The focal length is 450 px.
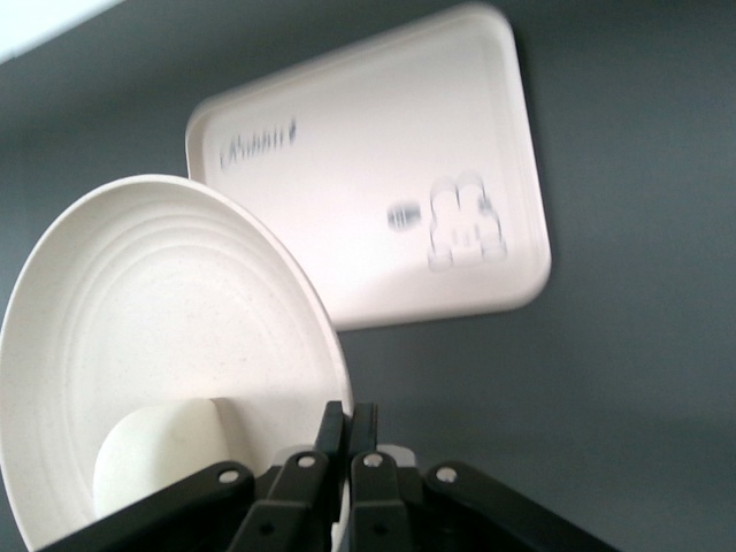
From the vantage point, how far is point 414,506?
4.23 inches

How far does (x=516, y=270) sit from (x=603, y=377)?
0.092m

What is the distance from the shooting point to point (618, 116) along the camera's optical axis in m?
0.299

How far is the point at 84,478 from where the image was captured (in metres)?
0.198

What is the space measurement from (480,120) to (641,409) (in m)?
0.230

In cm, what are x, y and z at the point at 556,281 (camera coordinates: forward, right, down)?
(31.2, 13.0, 0.2)

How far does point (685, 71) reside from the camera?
286mm

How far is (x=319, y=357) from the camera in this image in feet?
0.523

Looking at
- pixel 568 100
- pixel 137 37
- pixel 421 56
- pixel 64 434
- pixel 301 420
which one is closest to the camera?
pixel 301 420

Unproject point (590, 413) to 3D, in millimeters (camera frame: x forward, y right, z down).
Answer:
(302, 150, 93)

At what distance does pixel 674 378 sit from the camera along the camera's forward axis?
285mm

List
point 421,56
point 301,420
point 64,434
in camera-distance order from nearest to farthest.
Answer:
point 301,420, point 64,434, point 421,56

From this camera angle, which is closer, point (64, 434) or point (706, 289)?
point (64, 434)

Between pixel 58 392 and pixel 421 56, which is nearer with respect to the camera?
pixel 58 392

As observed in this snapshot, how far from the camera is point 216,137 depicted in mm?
418

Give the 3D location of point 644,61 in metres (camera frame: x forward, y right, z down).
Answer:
(0.294, 0.183, -0.144)

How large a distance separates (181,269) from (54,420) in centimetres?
9.6

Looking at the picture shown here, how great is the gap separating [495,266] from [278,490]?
0.251 meters

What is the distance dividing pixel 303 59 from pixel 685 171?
308mm

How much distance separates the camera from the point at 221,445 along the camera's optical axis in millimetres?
170

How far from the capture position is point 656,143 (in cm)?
29.1

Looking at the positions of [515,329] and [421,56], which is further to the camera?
[421,56]

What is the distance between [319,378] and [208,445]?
51mm
